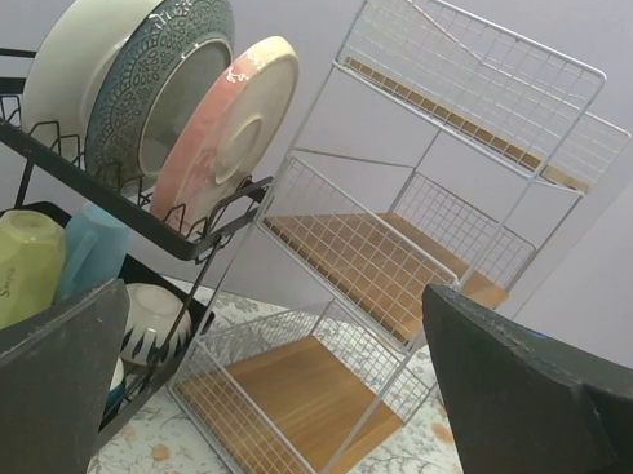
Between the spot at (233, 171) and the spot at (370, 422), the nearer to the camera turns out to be the spot at (233, 171).
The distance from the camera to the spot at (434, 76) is 0.708 m.
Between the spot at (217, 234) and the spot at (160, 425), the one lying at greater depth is the spot at (160, 425).
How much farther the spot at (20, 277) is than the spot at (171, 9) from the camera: 0.088 m.
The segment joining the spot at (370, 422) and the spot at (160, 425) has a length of 0.294 m.
